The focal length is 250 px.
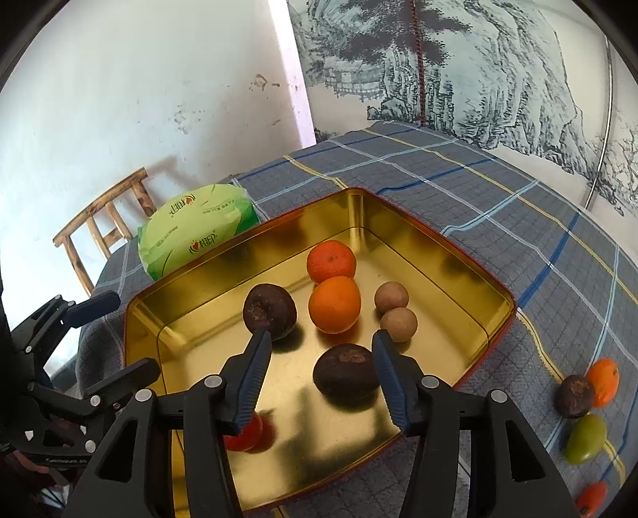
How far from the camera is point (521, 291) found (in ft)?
0.55

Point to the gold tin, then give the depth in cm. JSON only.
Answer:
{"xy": [439, 247], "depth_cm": 16.4}

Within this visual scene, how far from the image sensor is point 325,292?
162 millimetres

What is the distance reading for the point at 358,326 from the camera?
0.587 ft

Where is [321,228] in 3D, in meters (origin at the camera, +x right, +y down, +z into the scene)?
(0.002, -0.040, 0.231)

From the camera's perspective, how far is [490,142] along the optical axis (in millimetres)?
435

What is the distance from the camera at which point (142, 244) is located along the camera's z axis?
203mm

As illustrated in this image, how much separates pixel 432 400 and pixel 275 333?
119 mm

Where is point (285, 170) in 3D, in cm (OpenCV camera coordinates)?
(-5.8, -16.9, 38.9)

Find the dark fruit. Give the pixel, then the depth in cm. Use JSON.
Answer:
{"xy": [346, 373], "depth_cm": 12.6}

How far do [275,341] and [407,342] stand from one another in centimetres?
9.8

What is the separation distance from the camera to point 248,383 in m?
0.08

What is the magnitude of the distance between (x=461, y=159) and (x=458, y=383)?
0.41 meters

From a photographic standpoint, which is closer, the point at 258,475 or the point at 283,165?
the point at 258,475

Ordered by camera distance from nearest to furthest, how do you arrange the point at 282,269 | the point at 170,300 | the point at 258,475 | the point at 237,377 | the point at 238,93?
the point at 237,377 → the point at 258,475 → the point at 170,300 → the point at 282,269 → the point at 238,93

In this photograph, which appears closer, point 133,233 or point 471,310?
point 471,310

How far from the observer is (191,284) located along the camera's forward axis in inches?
7.50

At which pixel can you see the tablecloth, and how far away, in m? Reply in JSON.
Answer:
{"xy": [518, 207], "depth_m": 0.250}

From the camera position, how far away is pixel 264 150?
3.031 ft

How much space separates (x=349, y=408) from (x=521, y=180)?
449 millimetres
